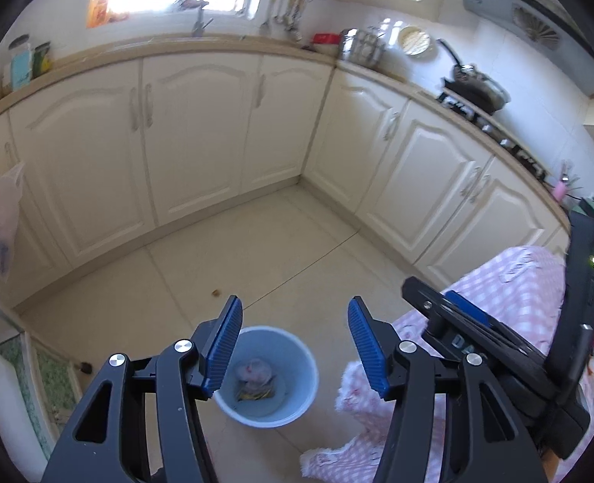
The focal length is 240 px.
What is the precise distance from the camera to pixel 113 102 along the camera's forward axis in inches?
16.91

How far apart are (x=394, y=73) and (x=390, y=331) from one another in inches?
66.29

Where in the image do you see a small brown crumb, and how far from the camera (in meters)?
(216, 293), 0.850 meters

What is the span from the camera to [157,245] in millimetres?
914

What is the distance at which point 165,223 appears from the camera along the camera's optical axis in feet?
2.943

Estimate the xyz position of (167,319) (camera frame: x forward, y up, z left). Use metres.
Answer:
(0.724, -0.276, 0.461)

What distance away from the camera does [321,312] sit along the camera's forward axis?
90.7cm

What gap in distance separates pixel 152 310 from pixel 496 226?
1.370 meters

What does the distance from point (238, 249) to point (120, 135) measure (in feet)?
2.204

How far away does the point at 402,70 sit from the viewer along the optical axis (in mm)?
1127

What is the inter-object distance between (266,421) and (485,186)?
41.45 inches

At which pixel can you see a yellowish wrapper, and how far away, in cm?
(255, 394), 60.1 cm

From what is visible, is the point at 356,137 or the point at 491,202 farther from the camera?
the point at 356,137

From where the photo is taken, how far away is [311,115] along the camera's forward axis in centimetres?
108.6

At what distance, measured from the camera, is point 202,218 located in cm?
106.5

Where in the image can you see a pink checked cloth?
(506,295)

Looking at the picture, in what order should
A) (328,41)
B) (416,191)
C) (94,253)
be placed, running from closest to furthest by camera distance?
(94,253), (416,191), (328,41)

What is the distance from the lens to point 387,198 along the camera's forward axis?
106.4 centimetres

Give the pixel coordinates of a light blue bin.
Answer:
(300,380)

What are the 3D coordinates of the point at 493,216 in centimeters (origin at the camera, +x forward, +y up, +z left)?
(70.9, 10.0, -78.9)

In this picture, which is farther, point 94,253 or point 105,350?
point 94,253
